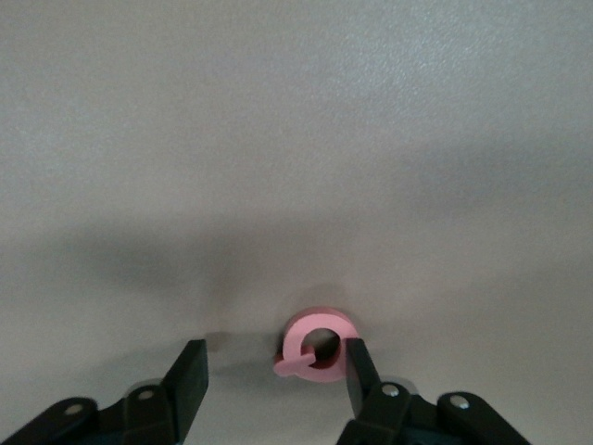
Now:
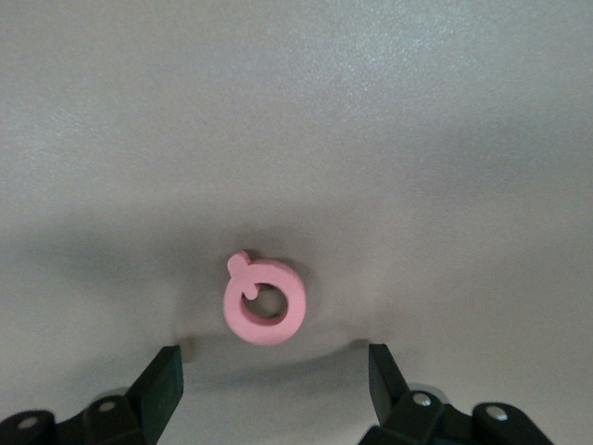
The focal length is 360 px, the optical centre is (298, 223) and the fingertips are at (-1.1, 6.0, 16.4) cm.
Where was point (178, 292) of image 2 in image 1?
[203, 292]
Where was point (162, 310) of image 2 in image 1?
[189, 306]
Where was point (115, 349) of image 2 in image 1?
[144, 344]
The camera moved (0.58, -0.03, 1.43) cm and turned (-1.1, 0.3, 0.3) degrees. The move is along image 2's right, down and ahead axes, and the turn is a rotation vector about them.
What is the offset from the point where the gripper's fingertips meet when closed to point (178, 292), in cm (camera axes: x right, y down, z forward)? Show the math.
In image 1: (203, 292)
Lens distortion: small
With the camera's turn undone = (203, 292) rotated by (1.1, -0.3, -0.3) degrees = (202, 285)
Shift in x = 202 - 178 = 24 px
Pixels from centre = 202 - 298 = -96 px
Depth = (focal length * move right - pixels from centre * move ahead) / shift = (360 * 0.58 - (-96) * 1.43) / 24 = (208.8 - (-137.28)) / 24 = 346.08 / 24 = 14.4 cm
Right of the camera = (x - centre x) * depth / focal length = (178 - 298) * 14.4 / 360 = -4.8 cm
Down from the camera = (y - centre y) * depth / focal length = (292 - 223) * 14.4 / 360 = 2.8 cm
Offset = (right, down, depth) - fingertips = (-4.8, 2.8, 14.4) - (-1.1, 6.0, 16.4) = (-3.7, -3.2, -2.0) cm
Would closing now pinch that exact spot? no
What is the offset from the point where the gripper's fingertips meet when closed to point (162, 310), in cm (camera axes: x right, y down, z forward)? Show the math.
In image 1: (189, 306)
Lens distortion: small
With the camera's turn undone = (189, 306) rotated by (1.1, -0.3, -0.3) degrees = (188, 299)
Shift in x = 188 - 162 = 26 px
Pixels from centre = 188 - 298 = -110 px
Depth = (focal length * move right - pixels from centre * move ahead) / shift = (360 * 0.58 - (-110) * 1.43) / 26 = (208.8 - (-157.3)) / 26 = 366.1 / 26 = 14.1 cm
Right of the camera = (x - centre x) * depth / focal length = (162 - 298) * 14.1 / 360 = -5.3 cm
Down from the camera = (y - centre y) * depth / focal length = (310 - 223) * 14.1 / 360 = 3.4 cm
Offset = (right, down, depth) - fingertips = (-5.3, 3.4, 14.1) - (-1.1, 6.0, 16.4) = (-4.2, -2.6, -2.3) cm
Would closing now pinch that exact spot? no
